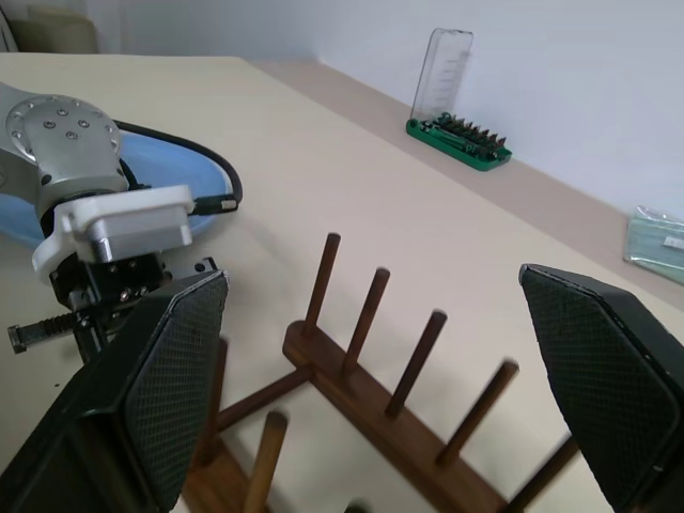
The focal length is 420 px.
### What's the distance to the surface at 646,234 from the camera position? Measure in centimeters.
The surface at 646,234 sits about 53 cm away.

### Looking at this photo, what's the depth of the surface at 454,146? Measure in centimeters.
I'd estimate 67 cm.

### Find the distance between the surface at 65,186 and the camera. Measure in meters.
The surface at 65,186 sits about 0.22 m away.

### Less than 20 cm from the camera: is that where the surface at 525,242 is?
nope

